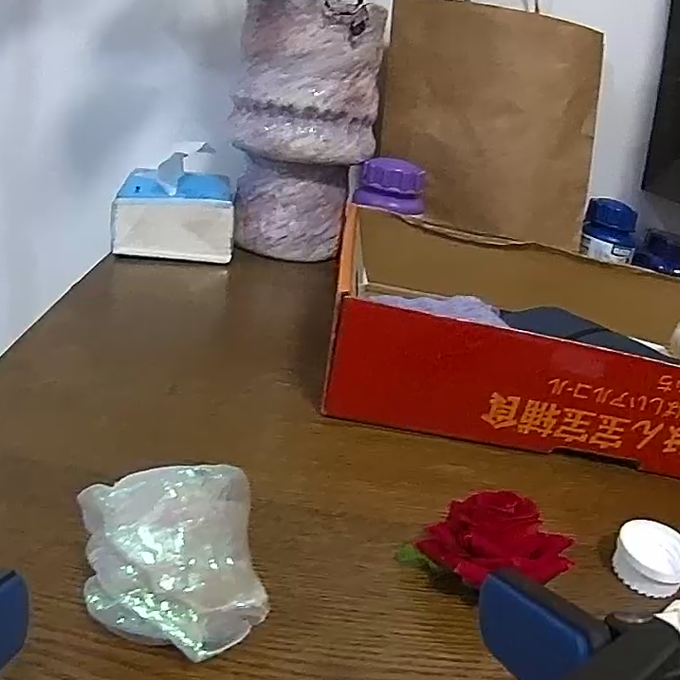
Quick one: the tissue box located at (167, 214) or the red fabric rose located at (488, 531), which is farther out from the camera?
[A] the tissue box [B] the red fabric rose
[A]
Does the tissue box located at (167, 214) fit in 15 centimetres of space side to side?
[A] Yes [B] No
[A]
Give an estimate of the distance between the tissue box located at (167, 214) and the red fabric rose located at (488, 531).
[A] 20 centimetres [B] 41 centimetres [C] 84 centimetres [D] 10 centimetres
[B]
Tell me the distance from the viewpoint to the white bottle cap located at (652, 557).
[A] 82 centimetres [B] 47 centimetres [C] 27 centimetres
[C]
